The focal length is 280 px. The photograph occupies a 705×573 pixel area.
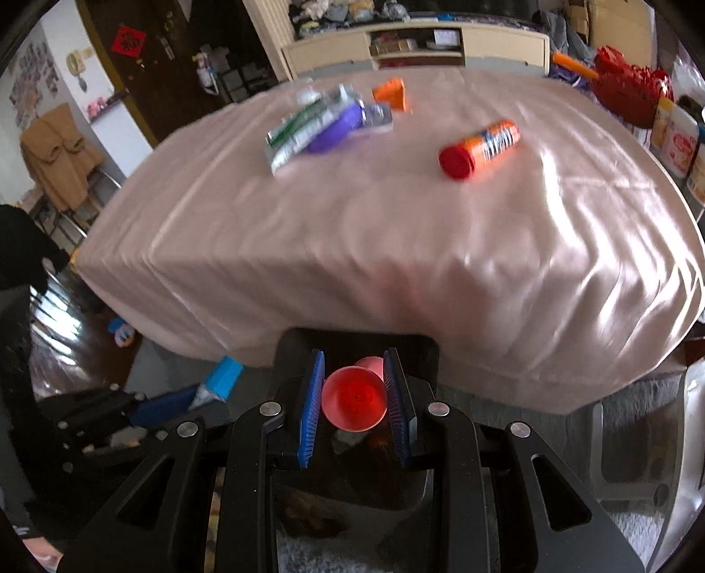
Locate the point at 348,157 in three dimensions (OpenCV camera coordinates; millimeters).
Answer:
(-4, -122, 241)

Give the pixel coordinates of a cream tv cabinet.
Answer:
(419, 42)

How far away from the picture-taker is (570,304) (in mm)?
147

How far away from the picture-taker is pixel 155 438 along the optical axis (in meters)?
0.097

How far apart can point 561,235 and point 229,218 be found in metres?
0.268

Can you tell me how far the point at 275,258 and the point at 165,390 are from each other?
660 millimetres

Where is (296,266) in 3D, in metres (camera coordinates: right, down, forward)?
(-0.039, -0.014, 0.190)

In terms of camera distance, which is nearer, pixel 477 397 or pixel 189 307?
pixel 189 307

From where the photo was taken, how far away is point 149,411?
0.119m

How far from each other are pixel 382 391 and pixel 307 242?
11.2cm

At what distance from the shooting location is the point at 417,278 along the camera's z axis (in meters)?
0.168

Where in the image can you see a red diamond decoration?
[127,40]

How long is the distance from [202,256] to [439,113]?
0.297 m

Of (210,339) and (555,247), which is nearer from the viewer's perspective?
(555,247)

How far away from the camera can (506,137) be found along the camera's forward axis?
18.4 cm

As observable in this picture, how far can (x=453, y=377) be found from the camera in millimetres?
312

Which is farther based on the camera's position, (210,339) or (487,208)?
(210,339)

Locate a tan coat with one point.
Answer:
(56,161)

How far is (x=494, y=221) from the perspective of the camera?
0.160 m

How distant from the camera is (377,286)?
0.608 feet
